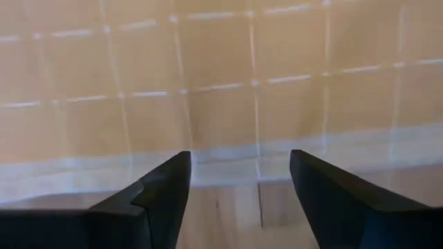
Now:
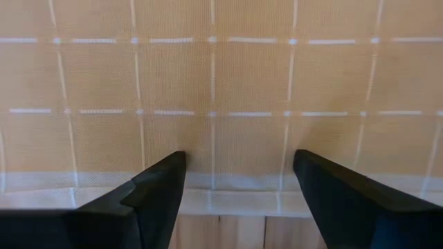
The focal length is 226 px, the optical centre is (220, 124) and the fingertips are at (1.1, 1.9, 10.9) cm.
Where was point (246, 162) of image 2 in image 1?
[223, 133]
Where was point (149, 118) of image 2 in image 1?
[130, 100]
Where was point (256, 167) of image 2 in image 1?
[234, 137]
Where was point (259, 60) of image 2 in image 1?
[222, 37]
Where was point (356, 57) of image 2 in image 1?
[311, 23]
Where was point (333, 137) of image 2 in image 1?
[302, 101]
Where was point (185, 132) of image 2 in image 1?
[163, 110]
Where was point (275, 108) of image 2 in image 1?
[243, 79]
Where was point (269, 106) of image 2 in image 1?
[236, 78]
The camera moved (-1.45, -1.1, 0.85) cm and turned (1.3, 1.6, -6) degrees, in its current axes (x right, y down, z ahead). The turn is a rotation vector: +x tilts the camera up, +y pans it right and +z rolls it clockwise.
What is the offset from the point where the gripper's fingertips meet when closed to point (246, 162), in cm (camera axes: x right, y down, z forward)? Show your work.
Same point in image 1: (223, 133)
Lens distortion: small
Without the rotation = (223, 133) rotated by (-1.3, -1.6, 6) degrees = (215, 138)
Parallax in x = 215 − 246 = -31 px
Pixels from centre = 215 − 220 = -5 px
Depth = (focal length × move right − pixels from centre × move ahead) / parallax = (226 × (-1.45) − (-5) × 0.85) / (-31) = (-327.7 − (-4.25)) / (-31) = -323.45 / (-31) = 10.4 cm
Right of the camera = (x − centre x) × depth / focal length = (246 − 220) × 10.4 / 226 = 1.2 cm
Down from the camera = (y − centre y) × depth / focal length = (162 − 124) × 10.4 / 226 = 1.7 cm
From the fingertips = (right, down, depth) − fingertips = (1.2, 1.7, 10.4) − (1.1, 1.9, 10.9) = (0.1, -0.2, -0.5) cm
Would the fingertips close on that exact spot? yes
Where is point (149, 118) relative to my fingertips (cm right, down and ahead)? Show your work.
Same point in image 1: (130, 100)
Lens distortion: small
Without the rotation = (130, 100) rotated by (-1.3, -1.6, 6) degrees = (126, 95)
Parallax in x = 126 − 149 = -23 px
Pixels from centre = 126 − 220 = -94 px
Depth = (focal length × move right − pixels from centre × move ahead) / parallax = (226 × (-1.45) − (-94) × 0.85) / (-23) = (-327.7 − (-79.9)) / (-23) = -247.8 / (-23) = 10.8 cm
Right of the camera = (x − centre x) × depth / focal length = (149 − 220) × 10.8 / 226 = -3.4 cm
Down from the camera = (y − centre y) × depth / focal length = (118 − 124) × 10.8 / 226 = -0.3 cm
From the fingertips = (right, down, depth) − fingertips = (-3.4, -0.3, 10.8) − (1.1, 1.9, 10.9) = (-4.5, -2.2, -0.1) cm
Would the fingertips close on that exact spot? no
